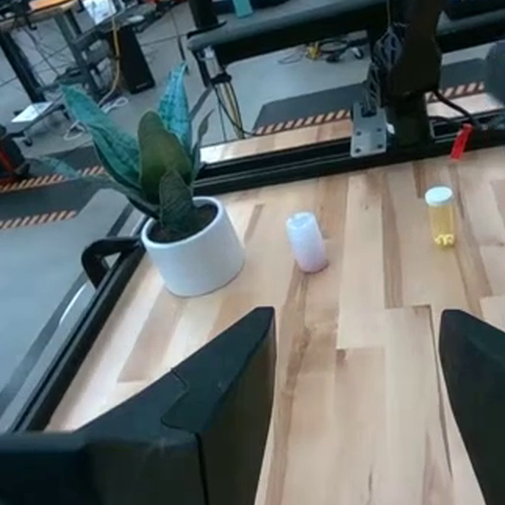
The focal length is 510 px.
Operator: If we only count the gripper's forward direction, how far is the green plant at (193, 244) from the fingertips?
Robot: ~40.1 cm
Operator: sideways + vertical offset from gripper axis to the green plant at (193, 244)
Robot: left: 13.9 cm, down: 13.0 cm
